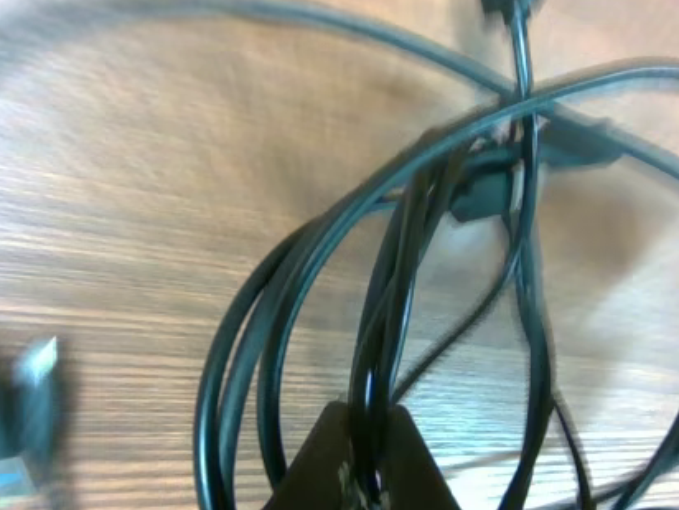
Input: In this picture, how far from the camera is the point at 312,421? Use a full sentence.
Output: The depth of the point at 312,421 is 17.6 centimetres.
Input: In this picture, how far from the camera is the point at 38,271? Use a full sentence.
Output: The depth of the point at 38,271 is 13.5 centimetres.
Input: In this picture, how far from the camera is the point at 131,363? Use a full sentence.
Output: The depth of the point at 131,363 is 14.9 centimetres.
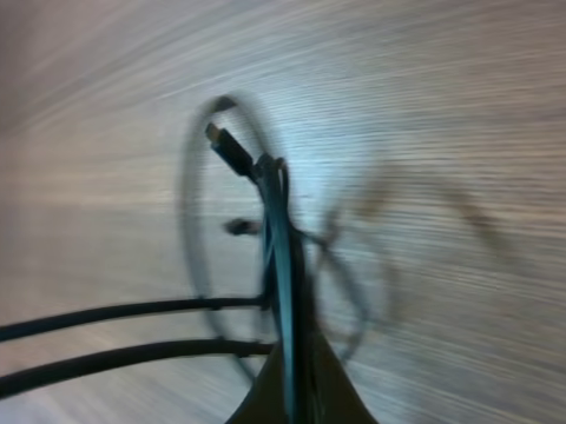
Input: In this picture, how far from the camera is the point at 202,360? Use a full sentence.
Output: The depth of the point at 202,360 is 30.4 centimetres.
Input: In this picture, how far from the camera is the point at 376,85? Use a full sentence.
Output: The depth of the point at 376,85 is 21.5 centimetres.
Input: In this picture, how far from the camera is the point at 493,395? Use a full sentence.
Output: The depth of the point at 493,395 is 17.4 centimetres.
